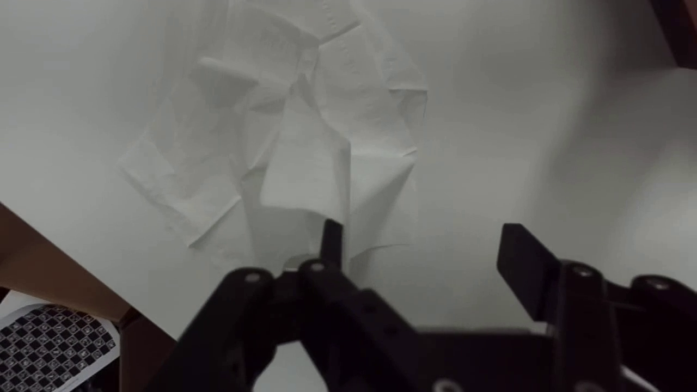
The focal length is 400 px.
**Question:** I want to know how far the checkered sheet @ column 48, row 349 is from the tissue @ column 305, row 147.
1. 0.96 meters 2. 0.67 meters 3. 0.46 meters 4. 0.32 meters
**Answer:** 1. 0.96 meters

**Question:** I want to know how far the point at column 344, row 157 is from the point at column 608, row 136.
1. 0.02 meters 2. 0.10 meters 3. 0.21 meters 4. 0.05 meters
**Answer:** 3. 0.21 meters

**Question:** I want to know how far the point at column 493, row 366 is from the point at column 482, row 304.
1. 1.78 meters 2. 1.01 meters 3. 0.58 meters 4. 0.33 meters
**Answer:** 4. 0.33 meters

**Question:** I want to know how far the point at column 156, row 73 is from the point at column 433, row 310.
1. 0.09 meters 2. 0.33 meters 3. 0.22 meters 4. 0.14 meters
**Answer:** 2. 0.33 meters

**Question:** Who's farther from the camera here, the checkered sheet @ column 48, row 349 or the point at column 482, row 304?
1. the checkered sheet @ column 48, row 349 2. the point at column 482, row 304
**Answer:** 1. the checkered sheet @ column 48, row 349

